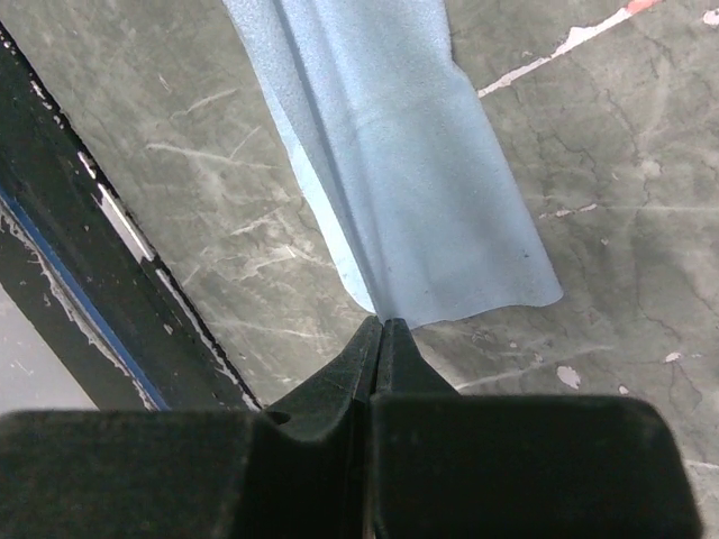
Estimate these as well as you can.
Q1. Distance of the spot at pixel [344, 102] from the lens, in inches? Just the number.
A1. 5.3

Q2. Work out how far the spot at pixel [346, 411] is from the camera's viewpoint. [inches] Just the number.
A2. 3.0

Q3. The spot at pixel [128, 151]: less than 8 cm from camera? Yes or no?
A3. No.

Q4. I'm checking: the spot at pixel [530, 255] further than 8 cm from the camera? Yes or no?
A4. Yes.

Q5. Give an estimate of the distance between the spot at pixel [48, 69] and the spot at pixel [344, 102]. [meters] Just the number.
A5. 0.122

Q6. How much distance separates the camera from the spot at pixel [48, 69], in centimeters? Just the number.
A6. 18.6

